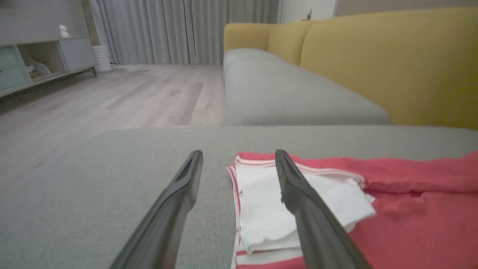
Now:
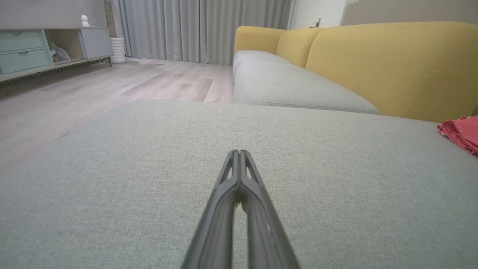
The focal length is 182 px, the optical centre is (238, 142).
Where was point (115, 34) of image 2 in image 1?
[97, 41]
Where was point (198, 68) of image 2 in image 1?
[188, 71]
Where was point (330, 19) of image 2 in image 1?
[322, 10]
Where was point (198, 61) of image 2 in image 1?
[188, 63]
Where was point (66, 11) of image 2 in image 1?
[43, 22]
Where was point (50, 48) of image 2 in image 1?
[27, 64]
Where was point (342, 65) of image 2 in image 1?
[341, 62]
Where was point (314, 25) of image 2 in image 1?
[306, 17]
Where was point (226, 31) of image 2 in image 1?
[214, 30]
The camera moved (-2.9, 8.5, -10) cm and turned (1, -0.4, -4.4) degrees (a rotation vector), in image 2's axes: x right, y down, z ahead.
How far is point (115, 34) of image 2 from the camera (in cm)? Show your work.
In image 1: (97, 41)
Lens distortion: too large to triangulate
Estimated depth ≈ 277.6 cm
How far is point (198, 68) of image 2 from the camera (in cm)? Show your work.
In image 1: (188, 71)
Lens distortion: small
Without the rotation = (188, 71) rotated by (-1, 0.4, 4.4) degrees = (195, 71)
Shift in x = 195 - 198 = -3 px, too small to triangulate
Estimated depth ≈ 296.0 cm
